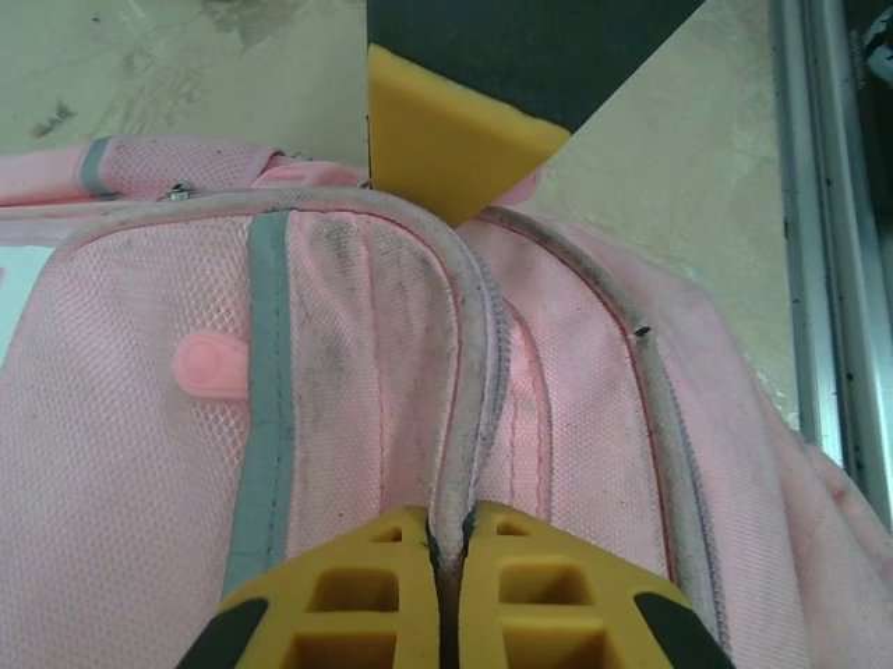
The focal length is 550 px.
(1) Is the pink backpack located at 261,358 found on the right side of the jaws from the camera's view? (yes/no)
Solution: No
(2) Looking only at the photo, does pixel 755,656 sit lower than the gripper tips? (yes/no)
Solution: Yes
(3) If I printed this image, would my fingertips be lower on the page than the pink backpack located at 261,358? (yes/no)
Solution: Yes
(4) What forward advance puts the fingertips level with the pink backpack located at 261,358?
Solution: 1.1 in
